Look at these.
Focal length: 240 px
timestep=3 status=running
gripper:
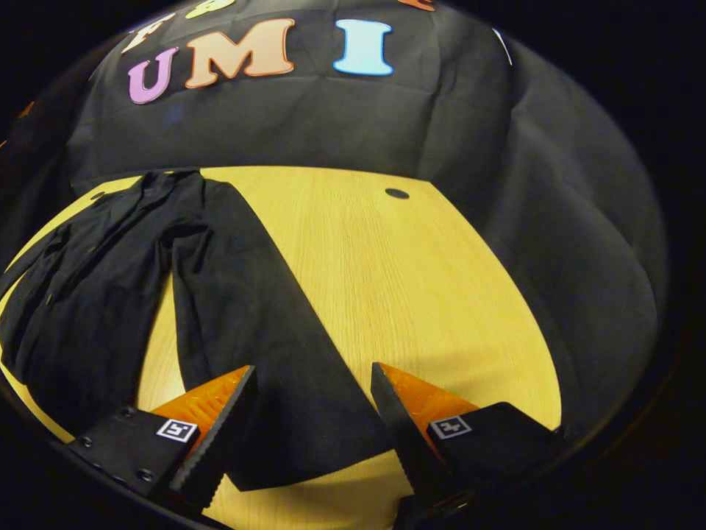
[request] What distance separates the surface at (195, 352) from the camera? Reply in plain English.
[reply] Roughly 0.166 m.
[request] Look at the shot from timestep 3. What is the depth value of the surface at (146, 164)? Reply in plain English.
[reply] Depth: 0.604 m.
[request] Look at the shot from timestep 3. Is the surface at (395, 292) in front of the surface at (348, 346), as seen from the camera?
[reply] no
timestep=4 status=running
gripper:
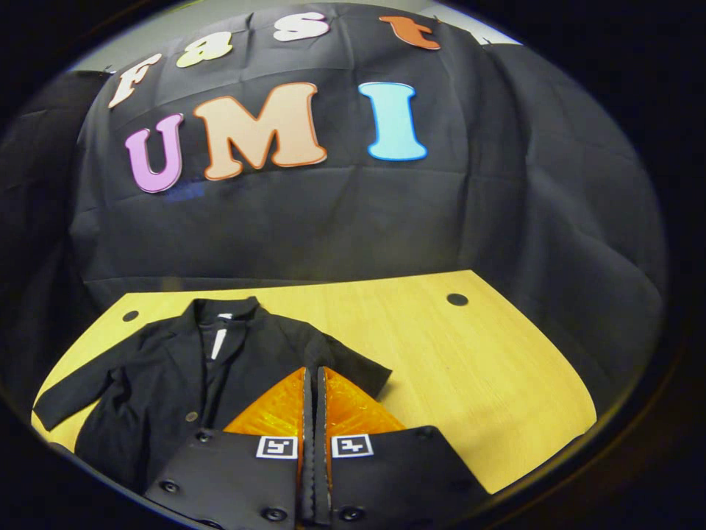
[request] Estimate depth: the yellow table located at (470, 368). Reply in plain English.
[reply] It's about 0.346 m away.
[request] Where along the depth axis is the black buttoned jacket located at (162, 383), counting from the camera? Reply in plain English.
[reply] Approximately 0.257 m.
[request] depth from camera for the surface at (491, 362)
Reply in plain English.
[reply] Maybe 0.352 m.
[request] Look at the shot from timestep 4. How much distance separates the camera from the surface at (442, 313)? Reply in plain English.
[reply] Around 0.503 m.
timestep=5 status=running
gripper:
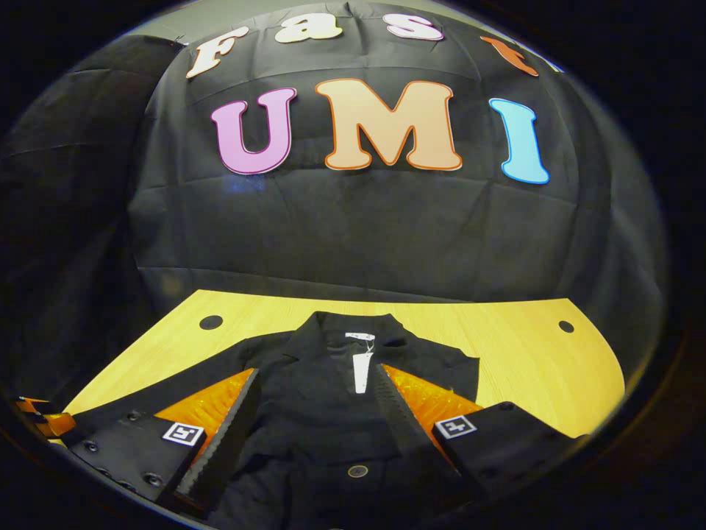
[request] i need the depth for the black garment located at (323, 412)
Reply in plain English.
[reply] Maybe 0.250 m.
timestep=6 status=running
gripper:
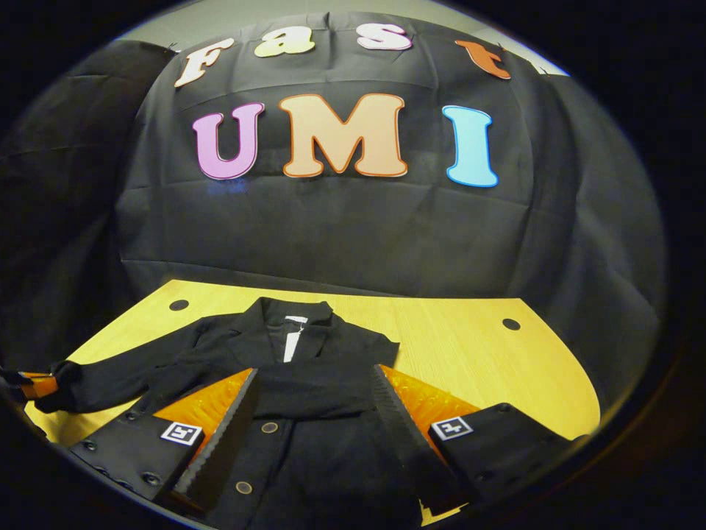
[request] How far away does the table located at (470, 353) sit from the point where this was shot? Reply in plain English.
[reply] Roughly 0.420 m from the viewpoint.
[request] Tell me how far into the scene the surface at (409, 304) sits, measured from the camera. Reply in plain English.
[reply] Approximately 0.608 m.
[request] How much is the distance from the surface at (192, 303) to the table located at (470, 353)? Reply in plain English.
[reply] I get 0.662 m.
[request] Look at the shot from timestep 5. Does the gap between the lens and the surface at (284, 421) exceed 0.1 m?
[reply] yes
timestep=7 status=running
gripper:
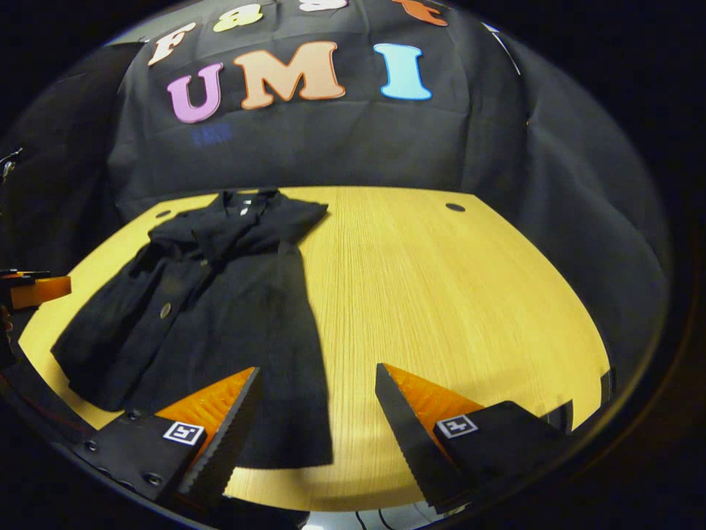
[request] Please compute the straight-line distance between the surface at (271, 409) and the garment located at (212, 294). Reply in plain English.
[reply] It comes to 0.202 m.
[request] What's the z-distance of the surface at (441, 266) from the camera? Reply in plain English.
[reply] The depth is 0.371 m.
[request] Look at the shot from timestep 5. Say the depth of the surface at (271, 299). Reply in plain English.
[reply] The depth is 0.557 m.
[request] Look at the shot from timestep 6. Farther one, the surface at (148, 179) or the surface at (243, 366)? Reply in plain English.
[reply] The surface at (148, 179), it's more distant.
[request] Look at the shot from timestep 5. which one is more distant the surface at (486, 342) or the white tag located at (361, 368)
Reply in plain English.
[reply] That would be the surface at (486, 342).
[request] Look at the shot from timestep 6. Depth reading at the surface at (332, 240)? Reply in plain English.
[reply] Estimated at 0.725 m.
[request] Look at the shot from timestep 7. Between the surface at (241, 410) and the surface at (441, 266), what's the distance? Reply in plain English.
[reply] Somewhere around 0.352 m.
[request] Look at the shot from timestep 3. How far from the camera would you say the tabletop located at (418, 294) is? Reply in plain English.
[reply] That's 0.281 m.
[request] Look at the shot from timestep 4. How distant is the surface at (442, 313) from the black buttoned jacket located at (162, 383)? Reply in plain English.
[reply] That's roughly 0.574 m.
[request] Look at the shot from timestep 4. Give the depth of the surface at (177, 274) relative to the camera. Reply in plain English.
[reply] 0.698 m from the camera.
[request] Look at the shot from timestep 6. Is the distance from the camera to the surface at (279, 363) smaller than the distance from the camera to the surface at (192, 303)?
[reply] yes
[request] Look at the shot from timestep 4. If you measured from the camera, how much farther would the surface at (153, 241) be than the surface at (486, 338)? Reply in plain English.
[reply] The surface at (153, 241) is farther by 0.218 m.
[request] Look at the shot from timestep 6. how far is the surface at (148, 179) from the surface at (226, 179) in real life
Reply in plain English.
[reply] I'd say 0.390 m.
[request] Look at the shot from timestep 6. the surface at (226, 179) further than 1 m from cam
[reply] no
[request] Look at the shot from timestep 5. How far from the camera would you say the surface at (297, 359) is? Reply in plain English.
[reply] 0.350 m from the camera.
